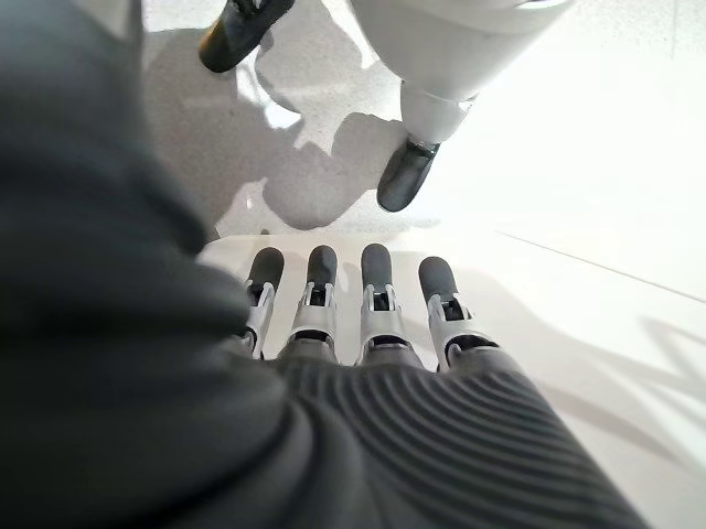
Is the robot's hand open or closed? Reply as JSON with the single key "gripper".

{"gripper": "open"}

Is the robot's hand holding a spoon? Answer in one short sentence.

No, there is no spoon in the hand.

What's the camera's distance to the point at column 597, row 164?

Around 538mm

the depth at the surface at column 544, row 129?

Around 538mm

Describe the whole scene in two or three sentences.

A robotic hand with dark fingertips and grey, metallic-looking finger joints reaches over a bright white surface, with ridged black material filling the lower and left parts of the view. At the top, a white part with a dark rounded tip and another dark tip appear above a speckled grey area marked by shadows. Strong light washes out much of the right side.

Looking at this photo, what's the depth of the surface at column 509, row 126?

Around 543mm

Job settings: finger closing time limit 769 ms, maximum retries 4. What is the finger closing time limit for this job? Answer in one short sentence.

The finger closing time limit is 769 ms.

